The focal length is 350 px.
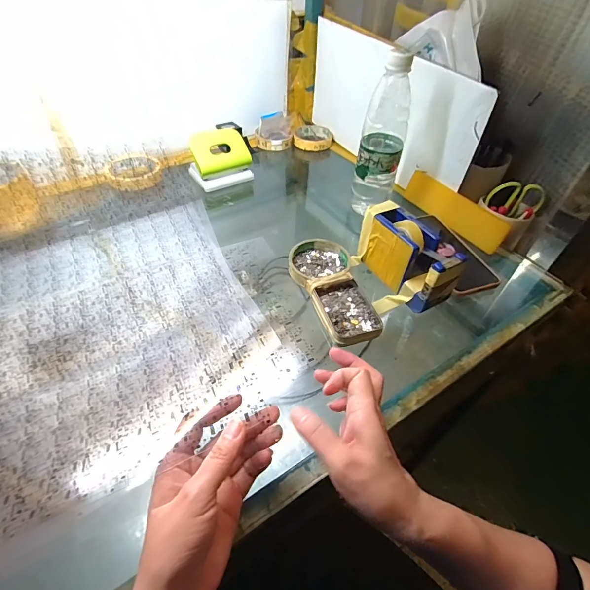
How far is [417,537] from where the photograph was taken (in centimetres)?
24.8

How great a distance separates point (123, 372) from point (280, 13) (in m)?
0.725

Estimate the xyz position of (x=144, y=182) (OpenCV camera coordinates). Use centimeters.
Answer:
(-25.5, -19.1, 59.0)

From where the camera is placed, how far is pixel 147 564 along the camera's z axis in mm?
221

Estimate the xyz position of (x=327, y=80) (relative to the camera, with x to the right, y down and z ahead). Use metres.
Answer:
(0.070, -0.456, 0.740)

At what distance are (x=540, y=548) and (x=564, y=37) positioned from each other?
24.71 inches

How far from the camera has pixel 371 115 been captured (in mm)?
491

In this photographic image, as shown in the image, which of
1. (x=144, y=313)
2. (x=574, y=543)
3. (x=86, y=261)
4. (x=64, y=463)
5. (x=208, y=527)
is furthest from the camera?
(x=574, y=543)

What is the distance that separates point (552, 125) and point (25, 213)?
2.638 feet

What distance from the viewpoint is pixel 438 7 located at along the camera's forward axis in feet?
2.118

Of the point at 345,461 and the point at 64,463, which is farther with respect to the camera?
the point at 64,463

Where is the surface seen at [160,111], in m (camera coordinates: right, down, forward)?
(-0.267, -0.362, 0.687)

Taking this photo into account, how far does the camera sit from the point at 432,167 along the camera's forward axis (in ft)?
1.935

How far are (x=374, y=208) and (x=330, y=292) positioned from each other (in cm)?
12.5

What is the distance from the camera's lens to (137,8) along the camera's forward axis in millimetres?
737

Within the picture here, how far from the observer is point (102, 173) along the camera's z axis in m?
0.572

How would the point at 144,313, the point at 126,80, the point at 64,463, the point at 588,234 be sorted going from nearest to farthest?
1. the point at 64,463
2. the point at 144,313
3. the point at 588,234
4. the point at 126,80

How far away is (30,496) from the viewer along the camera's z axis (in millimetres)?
271

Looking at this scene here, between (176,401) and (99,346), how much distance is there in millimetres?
155

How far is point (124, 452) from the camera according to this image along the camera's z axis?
0.273 metres

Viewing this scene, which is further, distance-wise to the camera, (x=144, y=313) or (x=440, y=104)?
(x=440, y=104)

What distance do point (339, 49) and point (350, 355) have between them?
0.633 meters

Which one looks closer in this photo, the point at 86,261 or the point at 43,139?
the point at 86,261
